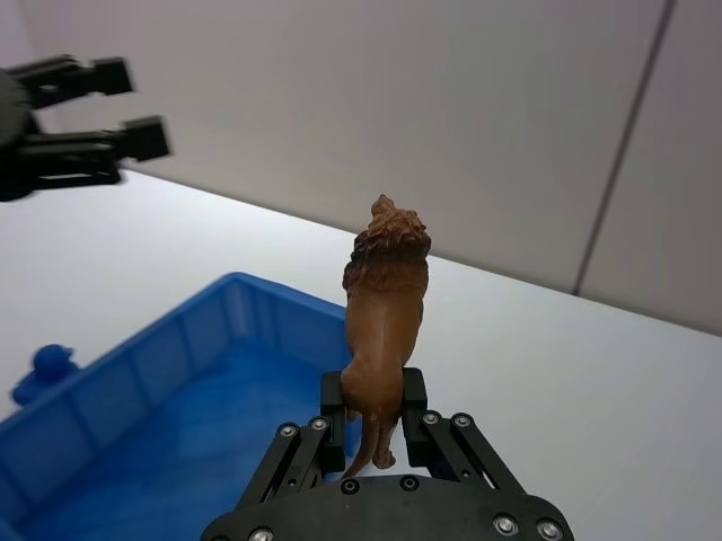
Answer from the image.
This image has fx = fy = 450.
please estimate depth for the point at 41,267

0.536 metres.

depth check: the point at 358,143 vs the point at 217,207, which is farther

The point at 217,207.

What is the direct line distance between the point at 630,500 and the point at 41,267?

0.640 metres.

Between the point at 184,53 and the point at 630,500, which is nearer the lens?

The point at 630,500.

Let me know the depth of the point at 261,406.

0.360 metres.

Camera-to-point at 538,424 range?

0.354 metres.

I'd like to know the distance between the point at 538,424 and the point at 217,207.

0.510 metres.

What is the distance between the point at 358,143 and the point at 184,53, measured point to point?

0.297 metres.

